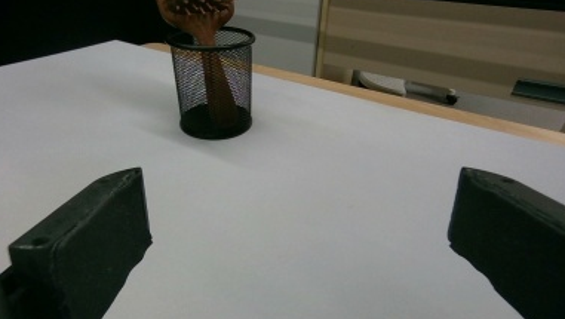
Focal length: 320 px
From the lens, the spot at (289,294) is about 8 inches away.
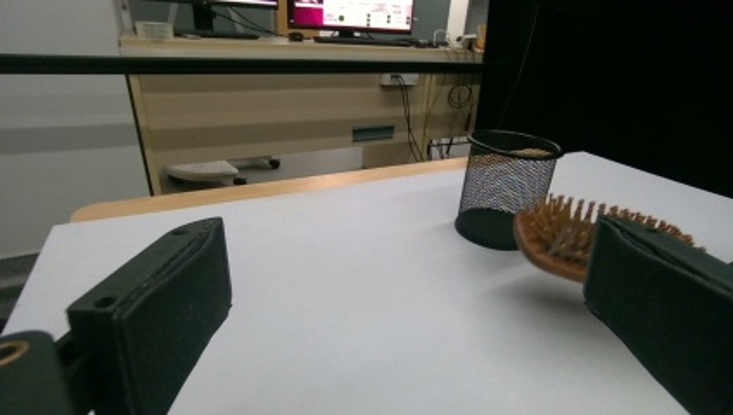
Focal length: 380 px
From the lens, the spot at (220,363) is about 9 inches away.
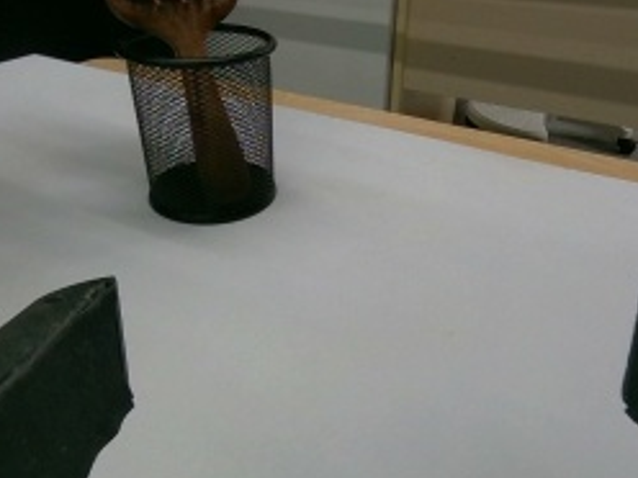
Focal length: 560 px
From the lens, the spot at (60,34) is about 49 inches away.
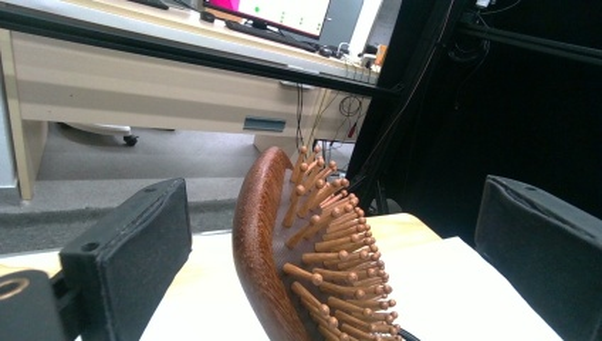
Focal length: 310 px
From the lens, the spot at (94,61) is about 40 inches away.
